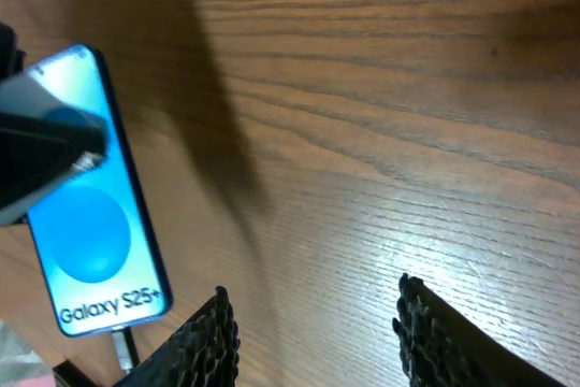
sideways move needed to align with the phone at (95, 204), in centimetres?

left: 11.6 cm

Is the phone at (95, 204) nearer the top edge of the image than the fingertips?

yes

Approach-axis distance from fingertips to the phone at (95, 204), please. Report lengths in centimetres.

about 9.8 cm

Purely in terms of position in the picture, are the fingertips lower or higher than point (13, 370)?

higher

